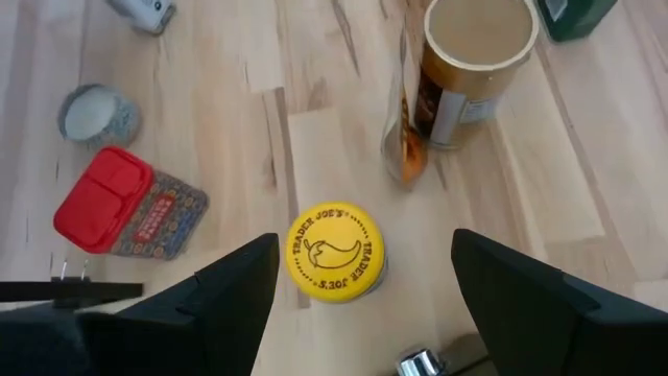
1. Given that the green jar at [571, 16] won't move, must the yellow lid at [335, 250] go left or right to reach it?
Right.
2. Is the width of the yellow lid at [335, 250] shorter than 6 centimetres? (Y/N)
Y.
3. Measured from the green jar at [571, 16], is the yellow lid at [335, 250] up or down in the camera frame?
Down.
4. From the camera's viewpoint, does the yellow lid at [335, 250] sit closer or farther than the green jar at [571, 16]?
Closer.
